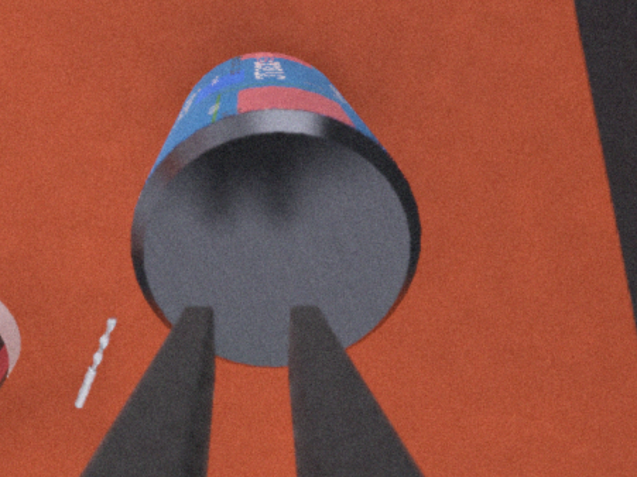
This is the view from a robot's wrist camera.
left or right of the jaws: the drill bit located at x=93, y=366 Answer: left
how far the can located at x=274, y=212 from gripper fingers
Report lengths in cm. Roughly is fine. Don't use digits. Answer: four centimetres
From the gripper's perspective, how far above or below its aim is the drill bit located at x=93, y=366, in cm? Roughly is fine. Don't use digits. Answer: twelve centimetres down
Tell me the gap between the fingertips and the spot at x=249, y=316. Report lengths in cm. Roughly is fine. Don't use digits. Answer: four centimetres
